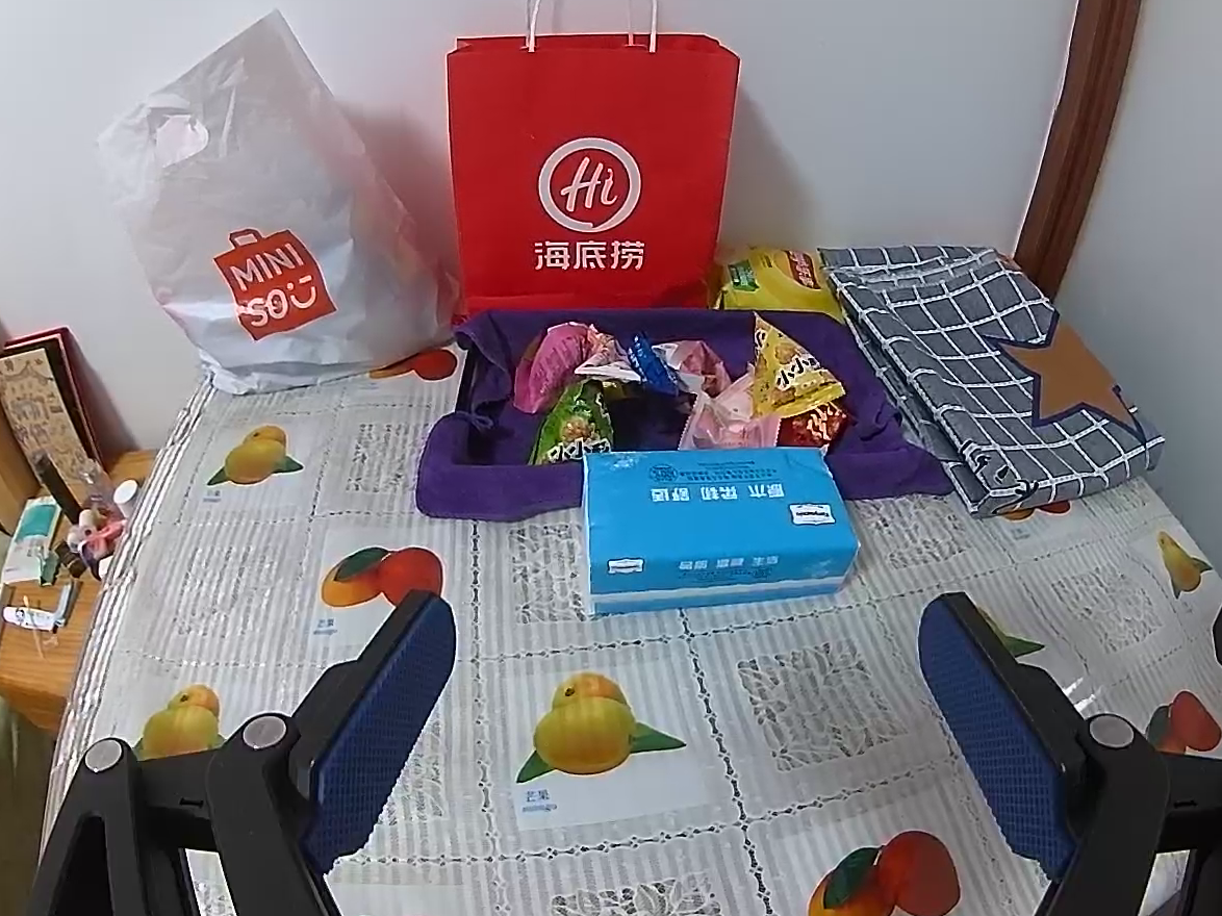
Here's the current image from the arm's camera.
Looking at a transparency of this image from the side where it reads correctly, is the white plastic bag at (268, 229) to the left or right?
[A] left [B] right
A
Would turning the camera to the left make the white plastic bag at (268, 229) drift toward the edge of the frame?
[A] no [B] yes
A
